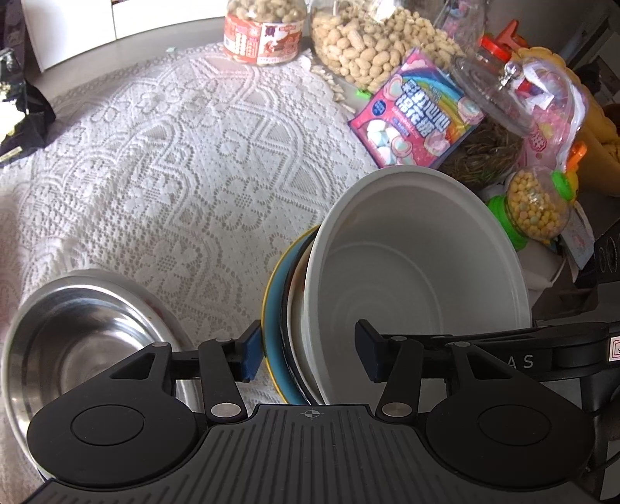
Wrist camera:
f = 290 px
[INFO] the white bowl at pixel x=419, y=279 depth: 18.3 cm.
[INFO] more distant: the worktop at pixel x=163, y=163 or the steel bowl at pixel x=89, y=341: The worktop.
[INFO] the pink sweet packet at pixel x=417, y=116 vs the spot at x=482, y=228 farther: The pink sweet packet at pixel x=417, y=116.
